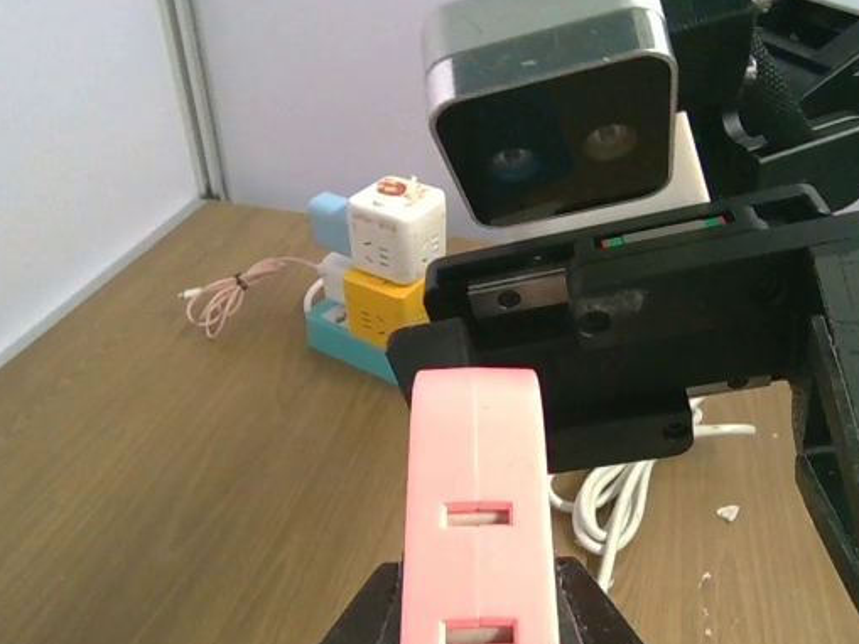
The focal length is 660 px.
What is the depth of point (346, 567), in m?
0.413
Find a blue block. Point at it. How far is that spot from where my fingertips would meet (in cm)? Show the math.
Where the fingertips would meet: pixel (482, 603), depth ≈ 9.5 cm
Blue block: pixel (328, 211), depth ≈ 50.7 cm
Forward = object depth - fingertip depth = 50.7 - 9.5 = 41.2 cm
Right of the fingertips ≈ -11.5 cm
Down from the fingertips ≈ -15.3 cm
Distance = √(forward² + right² + down²) = √(41.2² + (-11.5)² + (-15.3)²) = 45.4 cm
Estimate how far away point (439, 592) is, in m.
0.070
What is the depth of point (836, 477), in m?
0.154
